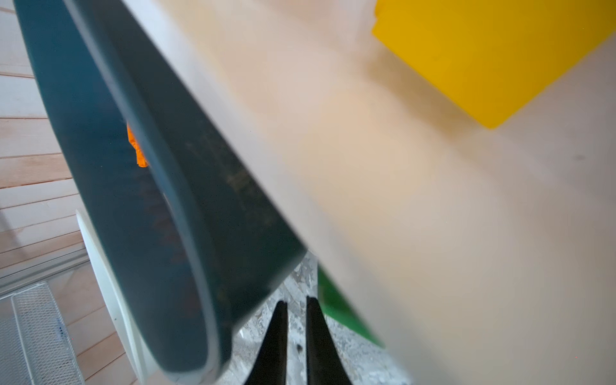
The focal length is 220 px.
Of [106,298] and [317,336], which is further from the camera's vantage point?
[106,298]

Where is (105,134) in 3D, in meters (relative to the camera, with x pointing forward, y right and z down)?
(0.202, -0.176, -0.047)

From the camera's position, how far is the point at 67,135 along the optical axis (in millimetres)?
187

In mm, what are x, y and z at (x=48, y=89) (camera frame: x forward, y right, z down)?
(179, -204, -78)

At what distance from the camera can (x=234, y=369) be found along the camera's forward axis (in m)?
0.24

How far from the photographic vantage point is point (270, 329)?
73 millimetres

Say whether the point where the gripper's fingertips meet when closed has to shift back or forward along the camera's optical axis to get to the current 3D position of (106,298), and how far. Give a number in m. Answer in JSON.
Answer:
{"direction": "forward", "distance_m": 0.274}

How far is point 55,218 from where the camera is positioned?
47.6cm

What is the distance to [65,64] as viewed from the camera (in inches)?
6.96

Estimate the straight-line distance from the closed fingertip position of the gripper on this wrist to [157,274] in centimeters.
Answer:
13.1

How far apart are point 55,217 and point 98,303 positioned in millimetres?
242

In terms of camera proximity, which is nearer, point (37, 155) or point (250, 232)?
point (250, 232)

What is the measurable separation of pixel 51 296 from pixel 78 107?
1.651 feet

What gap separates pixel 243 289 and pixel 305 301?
0.274 ft

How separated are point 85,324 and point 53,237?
21.4cm

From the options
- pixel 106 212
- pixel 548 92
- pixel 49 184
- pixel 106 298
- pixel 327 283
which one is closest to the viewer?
pixel 548 92

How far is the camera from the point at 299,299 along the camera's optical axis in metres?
0.14

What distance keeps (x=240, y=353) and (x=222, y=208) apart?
220mm

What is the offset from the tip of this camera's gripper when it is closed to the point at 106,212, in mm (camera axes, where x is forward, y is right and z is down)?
(81, -151, -32)

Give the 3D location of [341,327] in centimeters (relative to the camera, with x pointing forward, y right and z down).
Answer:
(11.8, 2.7, 7.2)

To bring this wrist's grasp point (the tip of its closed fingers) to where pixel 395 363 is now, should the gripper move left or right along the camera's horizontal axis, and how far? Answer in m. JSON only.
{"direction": "right", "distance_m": 0.049}

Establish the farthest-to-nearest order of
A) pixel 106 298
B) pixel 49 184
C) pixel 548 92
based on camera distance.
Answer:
1. pixel 49 184
2. pixel 106 298
3. pixel 548 92

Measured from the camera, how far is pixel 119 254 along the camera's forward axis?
0.17 m

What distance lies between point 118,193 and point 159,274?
77mm

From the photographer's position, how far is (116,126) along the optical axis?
0.21 metres

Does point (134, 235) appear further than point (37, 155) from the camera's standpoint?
No

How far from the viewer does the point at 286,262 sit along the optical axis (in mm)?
81
